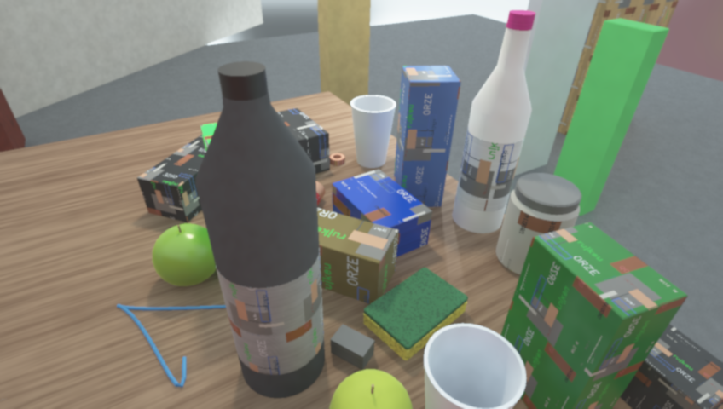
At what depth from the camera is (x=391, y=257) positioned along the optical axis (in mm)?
524

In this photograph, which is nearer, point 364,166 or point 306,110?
point 364,166

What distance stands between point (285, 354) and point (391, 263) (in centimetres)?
19.7

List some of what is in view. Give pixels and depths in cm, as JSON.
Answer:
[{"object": "box", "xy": [585, 318], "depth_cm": 31.8}, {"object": "sponge", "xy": [414, 312], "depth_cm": 47.5}, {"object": "jar", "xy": [535, 215], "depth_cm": 50.3}]

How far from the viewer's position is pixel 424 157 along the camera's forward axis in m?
0.631

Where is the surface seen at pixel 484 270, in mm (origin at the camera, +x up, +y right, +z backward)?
(-89, 166, -568)

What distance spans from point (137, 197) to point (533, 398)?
2.095 ft

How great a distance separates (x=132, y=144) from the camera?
0.845 m

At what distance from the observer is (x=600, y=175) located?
6.500ft

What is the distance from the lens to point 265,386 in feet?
1.330

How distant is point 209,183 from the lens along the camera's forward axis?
11.31 inches

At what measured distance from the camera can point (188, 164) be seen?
2.144ft

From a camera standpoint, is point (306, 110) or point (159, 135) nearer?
point (159, 135)

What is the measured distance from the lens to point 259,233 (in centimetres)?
29.6

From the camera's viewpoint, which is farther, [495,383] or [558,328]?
[495,383]

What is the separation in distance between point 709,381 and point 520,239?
222 millimetres

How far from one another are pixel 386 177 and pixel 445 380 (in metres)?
0.323

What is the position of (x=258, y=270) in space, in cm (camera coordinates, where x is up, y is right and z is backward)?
(-4.9, -7.7, -31.5)
